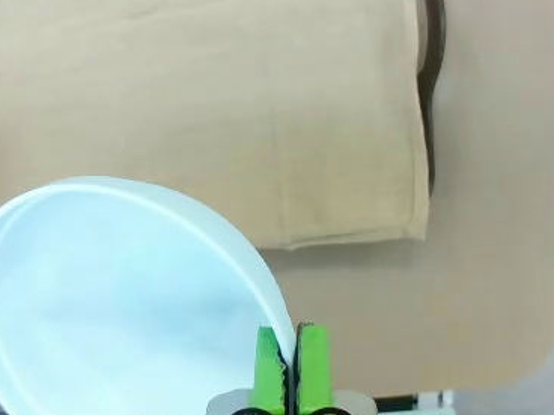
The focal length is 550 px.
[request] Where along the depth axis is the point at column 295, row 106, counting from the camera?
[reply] Close to 38.2 cm.
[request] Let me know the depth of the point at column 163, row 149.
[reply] I'd estimate 39.4 cm.
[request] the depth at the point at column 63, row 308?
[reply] It's roughly 16.8 cm from the lens.
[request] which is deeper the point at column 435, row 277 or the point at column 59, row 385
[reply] The point at column 435, row 277, I'd say.
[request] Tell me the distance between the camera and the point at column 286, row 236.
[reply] 38.8 cm.
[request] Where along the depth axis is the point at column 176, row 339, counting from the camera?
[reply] 17.3 cm or so.
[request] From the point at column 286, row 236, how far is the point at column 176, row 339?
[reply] approx 22.0 cm
